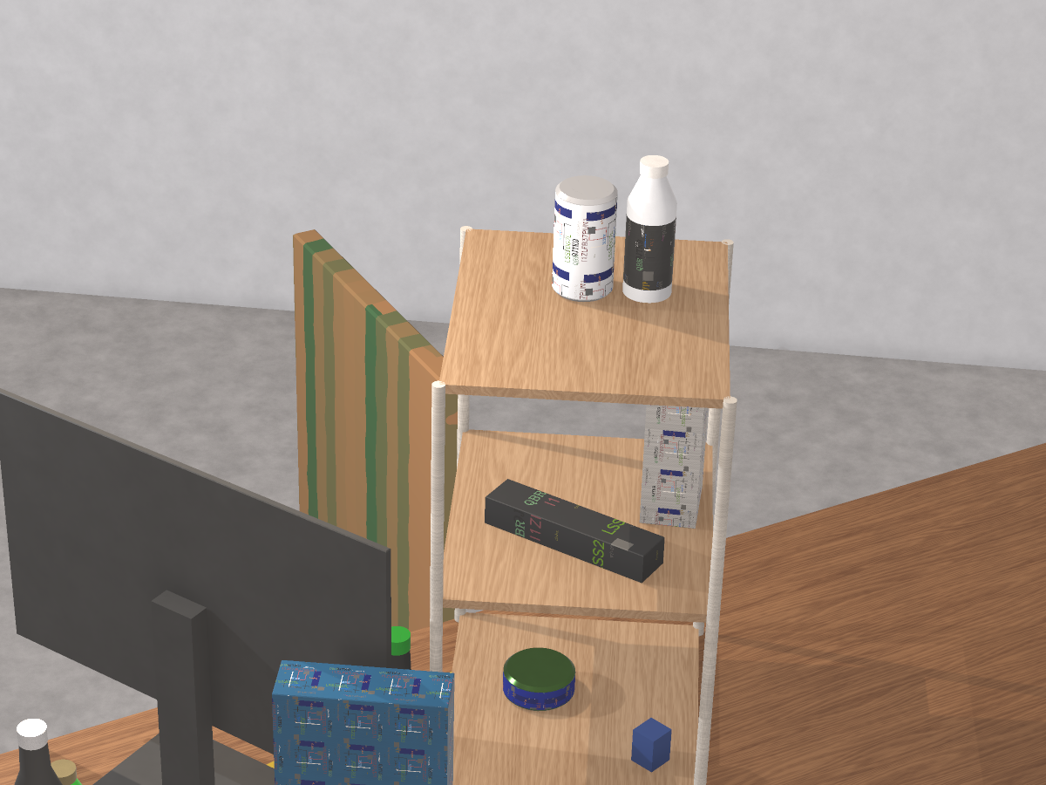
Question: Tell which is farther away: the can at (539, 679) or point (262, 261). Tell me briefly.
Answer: It's point (262, 261).

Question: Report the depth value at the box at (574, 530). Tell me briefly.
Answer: The depth is 9 ft.

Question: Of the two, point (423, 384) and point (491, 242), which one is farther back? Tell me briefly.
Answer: Point (423, 384), it's more distant.

